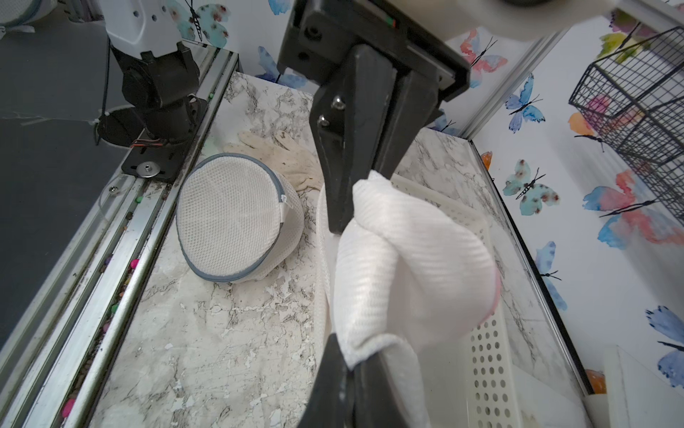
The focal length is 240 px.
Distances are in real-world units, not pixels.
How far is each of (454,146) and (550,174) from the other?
0.244 meters

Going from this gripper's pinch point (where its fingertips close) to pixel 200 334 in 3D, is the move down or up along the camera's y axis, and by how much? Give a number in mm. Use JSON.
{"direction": "down", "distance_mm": 92}

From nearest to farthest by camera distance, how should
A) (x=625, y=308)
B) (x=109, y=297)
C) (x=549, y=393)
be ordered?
(x=109, y=297), (x=549, y=393), (x=625, y=308)

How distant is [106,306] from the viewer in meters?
0.283

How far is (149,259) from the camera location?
324 mm

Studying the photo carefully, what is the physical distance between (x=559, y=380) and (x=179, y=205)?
68.4 cm

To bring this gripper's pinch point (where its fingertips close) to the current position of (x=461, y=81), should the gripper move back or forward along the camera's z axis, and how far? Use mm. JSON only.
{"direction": "forward", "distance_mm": 33}

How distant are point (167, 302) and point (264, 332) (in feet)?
0.416

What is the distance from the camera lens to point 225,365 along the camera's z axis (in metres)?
0.291

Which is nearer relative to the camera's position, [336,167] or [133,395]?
[336,167]

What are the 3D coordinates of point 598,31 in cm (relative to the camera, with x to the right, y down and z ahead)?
(53.7, -35.6, 50.3)

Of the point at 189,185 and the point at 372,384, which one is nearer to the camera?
the point at 372,384

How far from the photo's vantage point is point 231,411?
0.272m

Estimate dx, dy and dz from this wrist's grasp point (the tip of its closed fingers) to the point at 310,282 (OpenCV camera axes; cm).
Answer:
(-5.3, 5.2, 28.0)

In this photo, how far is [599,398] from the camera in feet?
1.317

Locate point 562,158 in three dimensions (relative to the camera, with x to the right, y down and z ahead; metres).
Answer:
(0.502, -0.115, 0.549)

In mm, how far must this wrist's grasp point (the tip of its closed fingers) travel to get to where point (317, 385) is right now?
30

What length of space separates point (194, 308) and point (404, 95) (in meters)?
0.343

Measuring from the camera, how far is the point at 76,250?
0.986 feet

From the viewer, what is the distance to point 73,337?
262mm

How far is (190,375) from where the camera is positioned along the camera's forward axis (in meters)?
0.277

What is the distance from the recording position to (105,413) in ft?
0.796

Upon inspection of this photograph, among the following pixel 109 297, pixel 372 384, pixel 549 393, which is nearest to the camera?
pixel 372 384

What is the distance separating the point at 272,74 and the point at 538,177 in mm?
734

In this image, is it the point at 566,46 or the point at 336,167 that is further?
the point at 566,46

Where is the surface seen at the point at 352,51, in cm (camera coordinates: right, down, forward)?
(0.4, -6.2, 9.9)

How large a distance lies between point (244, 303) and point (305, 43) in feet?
1.044
